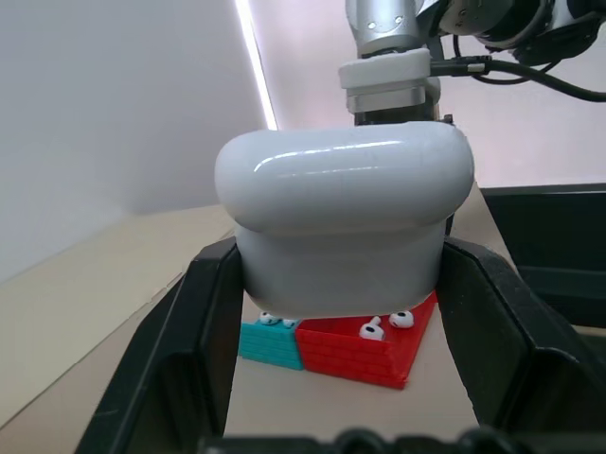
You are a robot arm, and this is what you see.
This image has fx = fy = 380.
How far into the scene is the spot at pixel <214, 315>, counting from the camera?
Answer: 67 mm
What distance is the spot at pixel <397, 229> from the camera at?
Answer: 78 mm
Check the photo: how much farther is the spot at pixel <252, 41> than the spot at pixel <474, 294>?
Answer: 1007 mm
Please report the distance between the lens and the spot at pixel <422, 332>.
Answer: 264 mm
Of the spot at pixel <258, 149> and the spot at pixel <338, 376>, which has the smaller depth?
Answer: The spot at pixel <258, 149>
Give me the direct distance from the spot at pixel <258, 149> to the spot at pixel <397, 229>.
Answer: 33 mm
